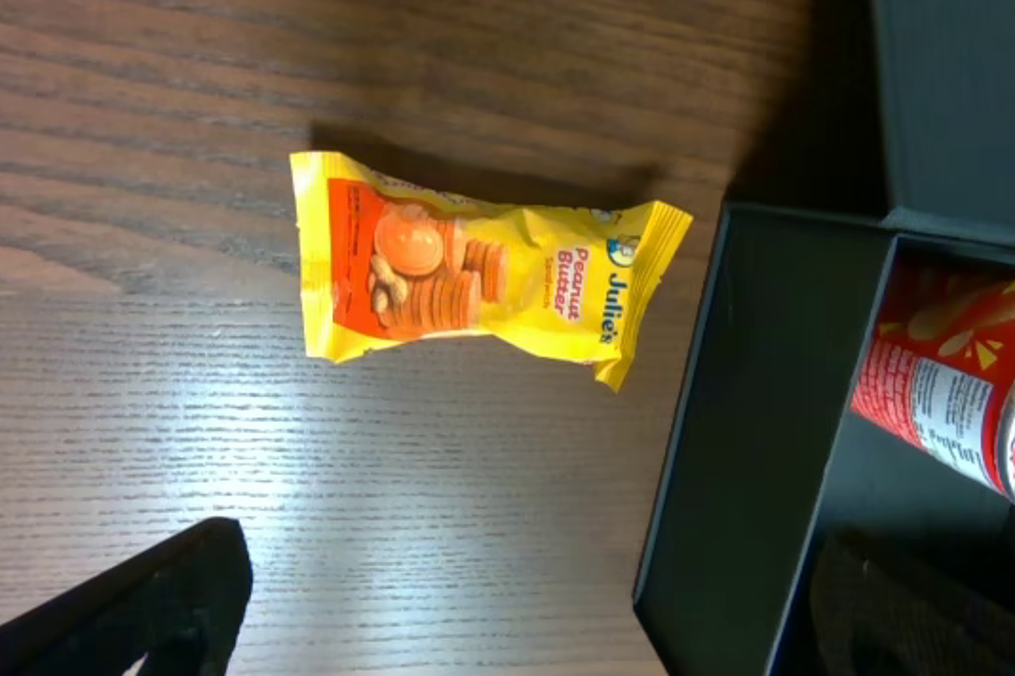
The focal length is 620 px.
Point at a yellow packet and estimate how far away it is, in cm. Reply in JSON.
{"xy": [432, 264], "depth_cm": 18.4}
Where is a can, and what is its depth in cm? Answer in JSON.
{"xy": [993, 382], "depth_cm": 17.6}
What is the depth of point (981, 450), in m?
0.180
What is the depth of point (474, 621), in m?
0.262
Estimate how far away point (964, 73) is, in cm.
16.9
